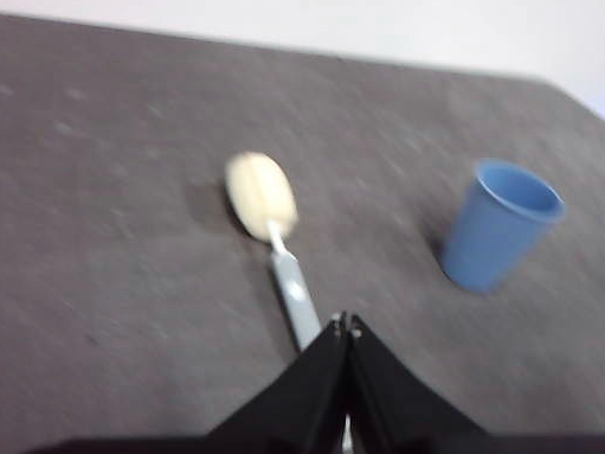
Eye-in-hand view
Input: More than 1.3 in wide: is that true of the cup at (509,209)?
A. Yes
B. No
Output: A.
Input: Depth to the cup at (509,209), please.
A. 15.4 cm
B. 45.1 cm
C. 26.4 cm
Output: B.
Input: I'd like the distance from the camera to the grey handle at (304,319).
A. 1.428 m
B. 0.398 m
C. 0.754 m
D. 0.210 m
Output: B.
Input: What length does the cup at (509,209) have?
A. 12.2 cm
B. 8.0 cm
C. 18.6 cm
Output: A.
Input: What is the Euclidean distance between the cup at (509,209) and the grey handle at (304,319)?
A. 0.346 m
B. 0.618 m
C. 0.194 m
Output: C.
